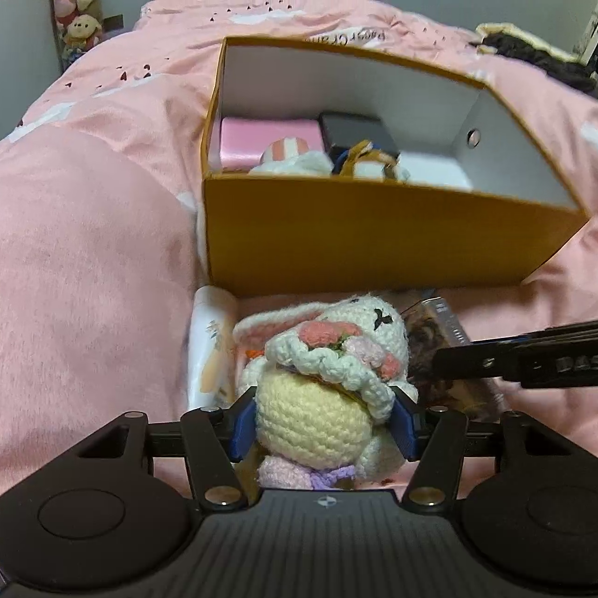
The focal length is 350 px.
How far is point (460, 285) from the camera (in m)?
0.289
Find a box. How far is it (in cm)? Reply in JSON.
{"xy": [504, 211], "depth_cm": 20.2}
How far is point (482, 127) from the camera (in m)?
0.338
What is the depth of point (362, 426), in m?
0.117
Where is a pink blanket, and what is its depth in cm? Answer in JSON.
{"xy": [77, 274], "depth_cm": 13.1}
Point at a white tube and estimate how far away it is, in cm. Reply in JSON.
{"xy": [214, 308], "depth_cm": 21.4}
